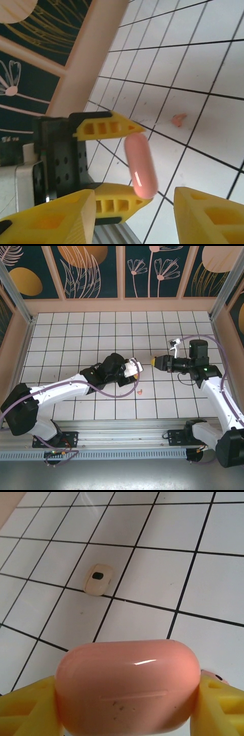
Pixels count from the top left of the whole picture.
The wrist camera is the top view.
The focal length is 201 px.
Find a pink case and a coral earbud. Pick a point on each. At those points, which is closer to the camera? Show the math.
Pink case: pixel (140, 165), depth ≈ 16.9 cm
Coral earbud: pixel (177, 119), depth ≈ 38.3 cm
Comparison: 16.9 < 38.3
Closer: pink case
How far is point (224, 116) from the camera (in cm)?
31.7
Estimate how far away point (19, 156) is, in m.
0.132
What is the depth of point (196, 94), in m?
0.375
